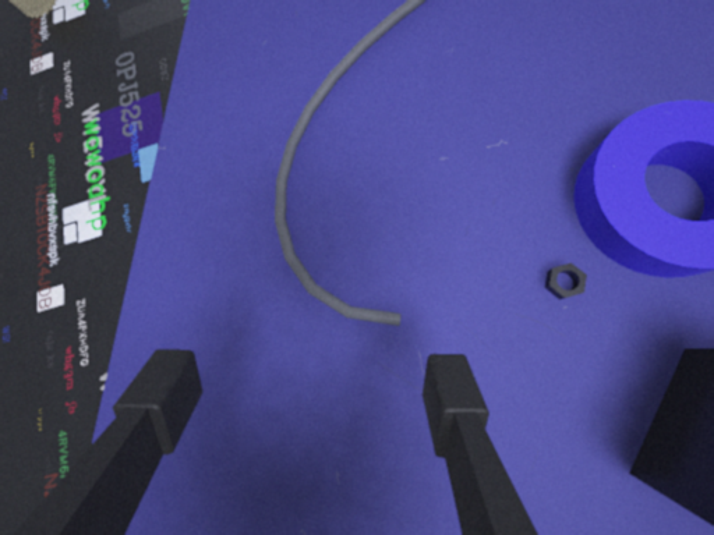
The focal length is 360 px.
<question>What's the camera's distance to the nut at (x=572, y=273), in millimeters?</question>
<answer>About 147 mm</answer>
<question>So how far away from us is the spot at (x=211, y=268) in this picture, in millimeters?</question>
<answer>About 179 mm</answer>
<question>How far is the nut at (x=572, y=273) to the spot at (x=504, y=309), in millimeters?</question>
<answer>About 30 mm</answer>
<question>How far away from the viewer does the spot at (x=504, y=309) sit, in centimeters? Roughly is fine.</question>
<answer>About 15 cm</answer>
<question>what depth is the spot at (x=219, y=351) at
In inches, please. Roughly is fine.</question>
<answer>About 7 in</answer>
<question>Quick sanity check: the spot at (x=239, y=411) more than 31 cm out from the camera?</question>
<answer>No</answer>
